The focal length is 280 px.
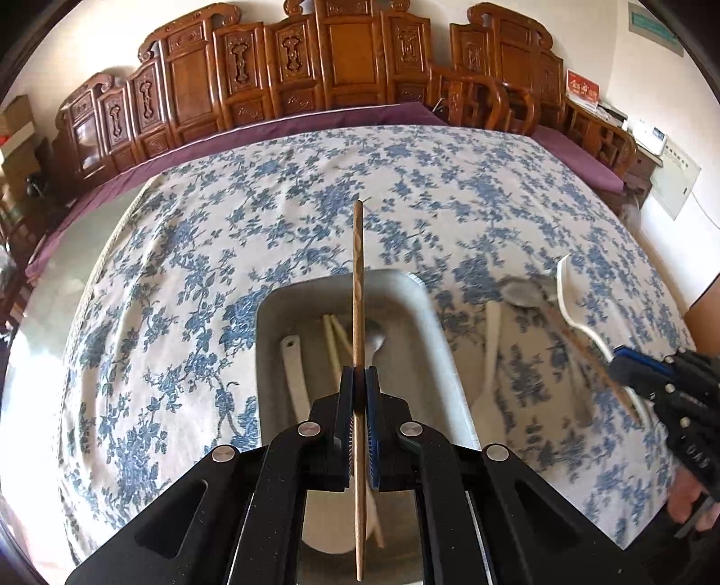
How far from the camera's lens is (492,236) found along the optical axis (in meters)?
0.308

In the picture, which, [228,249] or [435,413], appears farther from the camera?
[228,249]

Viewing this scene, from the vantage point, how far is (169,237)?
0.332m

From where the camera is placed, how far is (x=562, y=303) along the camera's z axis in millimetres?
248

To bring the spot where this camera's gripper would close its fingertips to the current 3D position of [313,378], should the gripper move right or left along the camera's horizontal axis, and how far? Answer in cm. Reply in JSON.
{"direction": "left", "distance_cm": 3.7}

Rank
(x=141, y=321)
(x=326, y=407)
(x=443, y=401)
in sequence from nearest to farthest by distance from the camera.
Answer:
(x=326, y=407)
(x=443, y=401)
(x=141, y=321)

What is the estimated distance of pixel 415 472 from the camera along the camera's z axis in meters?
0.067

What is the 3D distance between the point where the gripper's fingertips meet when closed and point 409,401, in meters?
0.090

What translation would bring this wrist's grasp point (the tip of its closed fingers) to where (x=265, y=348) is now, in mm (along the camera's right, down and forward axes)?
(-67, -5, 59)

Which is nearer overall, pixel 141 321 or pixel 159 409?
pixel 159 409

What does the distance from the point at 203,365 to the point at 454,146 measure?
554mm

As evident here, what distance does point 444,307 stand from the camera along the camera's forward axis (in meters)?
0.251

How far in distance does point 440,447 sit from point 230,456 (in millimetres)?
61

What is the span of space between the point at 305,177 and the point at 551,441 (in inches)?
17.75

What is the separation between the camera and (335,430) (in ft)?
0.271

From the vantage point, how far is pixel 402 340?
9.08 inches

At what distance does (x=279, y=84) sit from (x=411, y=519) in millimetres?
1333

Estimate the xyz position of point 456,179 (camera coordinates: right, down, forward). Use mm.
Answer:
(153, -200, 385)

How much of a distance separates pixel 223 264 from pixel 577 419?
0.403 meters

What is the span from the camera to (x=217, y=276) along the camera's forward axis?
28.2cm

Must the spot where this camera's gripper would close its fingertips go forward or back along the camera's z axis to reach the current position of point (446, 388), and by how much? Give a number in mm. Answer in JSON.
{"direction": "forward", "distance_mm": 45}

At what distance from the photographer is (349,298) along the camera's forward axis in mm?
227

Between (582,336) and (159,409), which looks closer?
(159,409)

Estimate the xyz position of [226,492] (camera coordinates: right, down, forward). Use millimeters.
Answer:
(-33, 46, 52)

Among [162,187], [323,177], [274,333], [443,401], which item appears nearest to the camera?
[443,401]

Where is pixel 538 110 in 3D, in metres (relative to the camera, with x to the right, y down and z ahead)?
(0.532, -0.582, 0.536)

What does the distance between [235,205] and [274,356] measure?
27.0 cm
